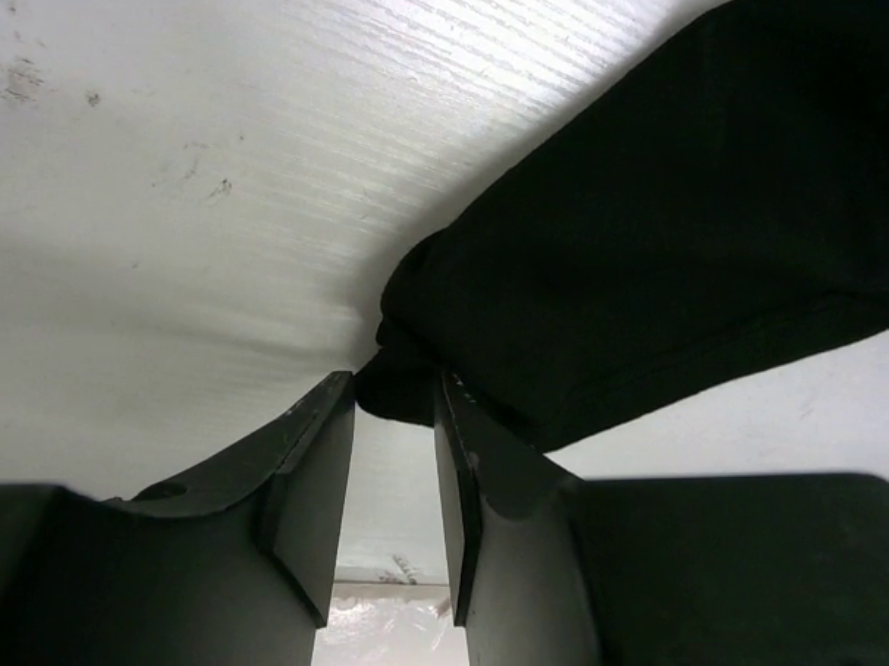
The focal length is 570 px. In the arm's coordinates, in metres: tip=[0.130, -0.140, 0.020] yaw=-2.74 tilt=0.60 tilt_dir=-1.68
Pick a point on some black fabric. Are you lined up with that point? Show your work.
Black fabric: pixel (688, 241)
Spot straight below the gripper: (378, 367)
Offset right in the image ≈ 0.094 m
Offset up in the image ≈ 0.031 m
Image right, in the arm's axes = (cos(yaw), sin(yaw)) = (cos(-2.74), sin(-2.74)) = (-0.920, -0.391)
Image up, in the arm's axes = (-sin(yaw), cos(yaw)) = (0.391, -0.920)
Move = offset right × image right + offset up × image up = 0.094 × (-0.920, -0.391) + 0.031 × (0.391, -0.920) = (-0.074, -0.065) m
Target = tip + move = (0.130, -0.140) + (-0.074, -0.065) = (0.056, -0.205) m
Length of the move = √((-0.074)² + (-0.065)²) = 0.098 m
Lined up (within 0.02 m)? 0.098 ≥ 0.02, so no
